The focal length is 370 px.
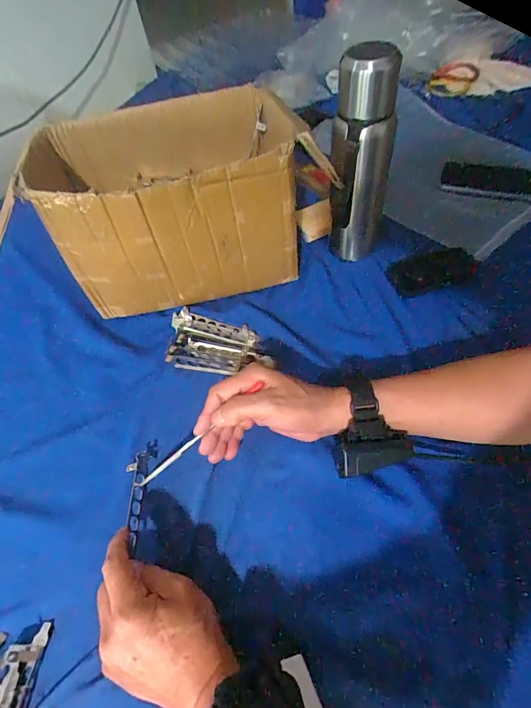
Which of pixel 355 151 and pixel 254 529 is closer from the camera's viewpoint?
pixel 254 529

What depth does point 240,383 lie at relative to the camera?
1.178 ft

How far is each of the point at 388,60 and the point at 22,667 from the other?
63.9cm

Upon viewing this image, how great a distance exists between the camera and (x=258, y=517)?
36.9cm

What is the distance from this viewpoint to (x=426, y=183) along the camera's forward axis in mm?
636

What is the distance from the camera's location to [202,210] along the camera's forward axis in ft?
1.348

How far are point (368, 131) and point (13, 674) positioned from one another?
0.614 metres

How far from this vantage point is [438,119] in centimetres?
71.5

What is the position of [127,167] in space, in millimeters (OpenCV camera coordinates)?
(-204, -275, 546)

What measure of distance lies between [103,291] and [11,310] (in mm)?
203

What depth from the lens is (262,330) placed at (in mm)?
495

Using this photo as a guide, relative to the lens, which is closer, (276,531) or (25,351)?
(276,531)

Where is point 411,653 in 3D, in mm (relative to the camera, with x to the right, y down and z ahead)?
(122, 252, 311)

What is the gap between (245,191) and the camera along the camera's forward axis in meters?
0.409

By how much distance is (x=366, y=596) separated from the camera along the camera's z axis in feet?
1.098

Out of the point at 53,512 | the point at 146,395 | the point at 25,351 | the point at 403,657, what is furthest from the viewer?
the point at 25,351

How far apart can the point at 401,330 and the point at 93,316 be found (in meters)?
0.432

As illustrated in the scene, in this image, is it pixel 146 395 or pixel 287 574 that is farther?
pixel 146 395

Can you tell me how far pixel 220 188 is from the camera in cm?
39.8

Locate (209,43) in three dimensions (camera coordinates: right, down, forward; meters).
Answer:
(-0.145, -0.812, 0.967)

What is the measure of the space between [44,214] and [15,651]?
1.328 ft

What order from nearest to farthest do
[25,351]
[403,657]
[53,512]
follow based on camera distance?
[403,657] → [53,512] → [25,351]

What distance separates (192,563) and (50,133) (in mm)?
547
